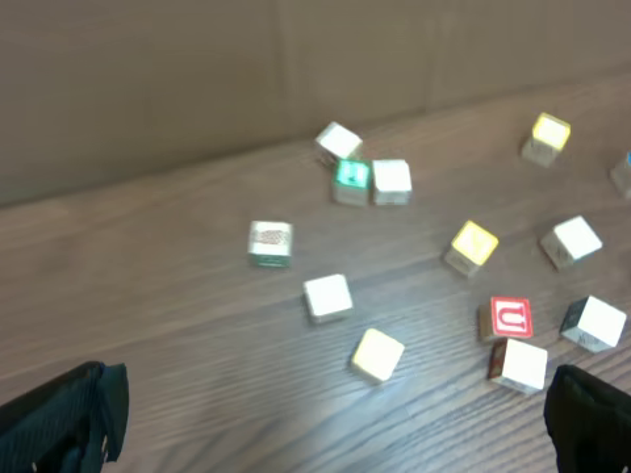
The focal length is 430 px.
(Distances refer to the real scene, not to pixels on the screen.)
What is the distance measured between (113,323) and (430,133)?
35.3cm

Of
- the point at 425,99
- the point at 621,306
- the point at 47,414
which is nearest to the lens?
the point at 47,414

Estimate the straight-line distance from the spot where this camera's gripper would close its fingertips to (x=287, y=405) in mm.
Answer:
260

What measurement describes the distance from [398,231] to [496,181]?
0.374ft

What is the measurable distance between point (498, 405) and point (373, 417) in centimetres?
9.9

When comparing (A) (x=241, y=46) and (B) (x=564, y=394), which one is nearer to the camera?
(B) (x=564, y=394)

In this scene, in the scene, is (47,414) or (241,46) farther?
(241,46)

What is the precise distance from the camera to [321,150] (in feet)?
1.359

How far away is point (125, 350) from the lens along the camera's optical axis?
0.355 meters

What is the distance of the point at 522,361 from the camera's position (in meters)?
0.314

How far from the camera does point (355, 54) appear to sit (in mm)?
366

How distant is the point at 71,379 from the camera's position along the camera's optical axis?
85 millimetres

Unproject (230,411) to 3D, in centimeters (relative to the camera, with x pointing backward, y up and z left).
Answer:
(-33.4, -13.7, 6.6)

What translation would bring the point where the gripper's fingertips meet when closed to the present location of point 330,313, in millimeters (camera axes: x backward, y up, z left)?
(-240, -26, -11)

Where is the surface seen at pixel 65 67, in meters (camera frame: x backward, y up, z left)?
(-0.316, 0.125, 0.185)

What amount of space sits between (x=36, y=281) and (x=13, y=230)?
0.063 m

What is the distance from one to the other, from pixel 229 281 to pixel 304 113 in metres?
0.177

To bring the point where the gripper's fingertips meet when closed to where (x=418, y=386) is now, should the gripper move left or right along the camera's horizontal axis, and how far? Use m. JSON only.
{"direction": "right", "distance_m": 0.082}

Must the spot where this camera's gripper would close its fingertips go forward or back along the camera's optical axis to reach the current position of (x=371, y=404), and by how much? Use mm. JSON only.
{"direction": "forward", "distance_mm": 238}

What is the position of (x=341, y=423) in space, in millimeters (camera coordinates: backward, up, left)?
(-328, -145, -20)

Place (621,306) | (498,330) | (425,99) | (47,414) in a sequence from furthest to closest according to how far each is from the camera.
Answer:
(425,99)
(621,306)
(498,330)
(47,414)

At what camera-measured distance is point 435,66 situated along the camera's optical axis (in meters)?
0.402

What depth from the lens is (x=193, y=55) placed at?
1.086 feet

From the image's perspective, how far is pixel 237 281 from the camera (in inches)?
14.91

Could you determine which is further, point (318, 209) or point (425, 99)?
point (425, 99)

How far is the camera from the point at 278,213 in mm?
407

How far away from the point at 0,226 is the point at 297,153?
29.3cm
